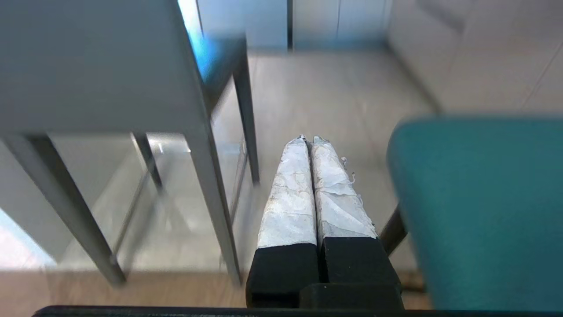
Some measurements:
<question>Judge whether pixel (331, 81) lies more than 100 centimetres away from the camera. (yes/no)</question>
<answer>Yes.</answer>
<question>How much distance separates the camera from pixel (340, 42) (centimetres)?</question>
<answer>216 centimetres.</answer>
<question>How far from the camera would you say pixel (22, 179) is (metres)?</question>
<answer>0.75 metres.</answer>
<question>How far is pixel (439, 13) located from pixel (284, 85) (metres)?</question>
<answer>0.88 metres.</answer>
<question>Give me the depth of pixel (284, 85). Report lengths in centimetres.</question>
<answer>176 centimetres.</answer>
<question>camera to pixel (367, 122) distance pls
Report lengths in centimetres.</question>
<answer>147 centimetres.</answer>
